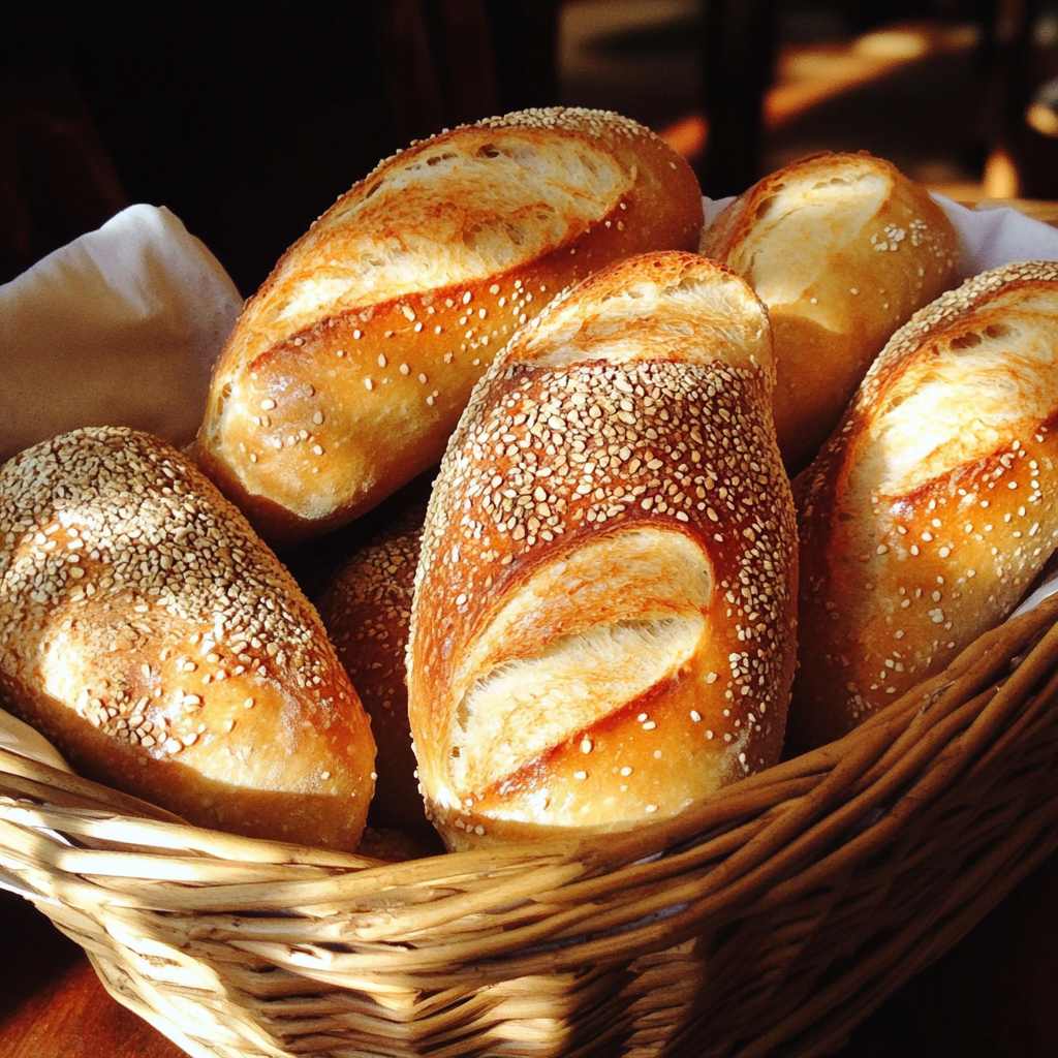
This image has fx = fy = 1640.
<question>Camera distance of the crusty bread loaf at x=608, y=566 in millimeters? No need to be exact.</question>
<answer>395 mm.</answer>
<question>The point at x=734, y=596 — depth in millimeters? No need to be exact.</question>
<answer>394 mm.</answer>
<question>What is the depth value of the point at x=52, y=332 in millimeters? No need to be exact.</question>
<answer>478 mm.</answer>
